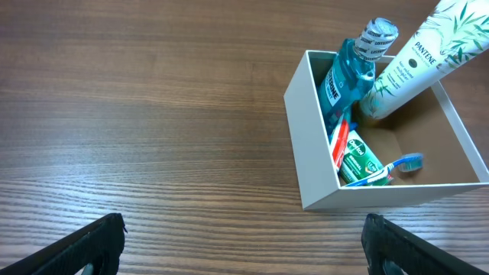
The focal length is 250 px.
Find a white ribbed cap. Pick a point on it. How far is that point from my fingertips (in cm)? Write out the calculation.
Where the fingertips would meet: pixel (242, 225), depth ~ 9.5 cm
White ribbed cap: pixel (374, 41), depth ~ 24.6 cm
Ahead = object depth - fingertip depth = 24.6 - 9.5 = 15.1 cm
Right of the fingertips ~ 13.1 cm
Down from the fingertips ~ -13.0 cm
Distance = sqrt(ahead**2 + right**2 + down**2) = sqrt(15.1**2 + 13.1**2 + (-13.0)**2) = 23.8 cm
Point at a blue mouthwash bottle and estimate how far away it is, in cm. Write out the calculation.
Position in the image: (347, 84)
Opposite edges: (333, 63), (372, 85)
Span in pixels = sqrt((372 - 333)**2 + (85 - 63)**2) = 45 px
Actual span ~ 5.3 cm
Depth = focal length * actual span / span in pixels = 250 * 5.3 / 45 = 29.4 cm
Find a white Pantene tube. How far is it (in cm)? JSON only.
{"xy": [448, 40], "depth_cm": 26.3}
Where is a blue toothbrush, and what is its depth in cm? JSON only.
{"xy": [409, 163], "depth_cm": 34.9}
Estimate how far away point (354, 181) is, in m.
0.330
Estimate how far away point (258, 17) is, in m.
0.493
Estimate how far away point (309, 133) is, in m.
0.301
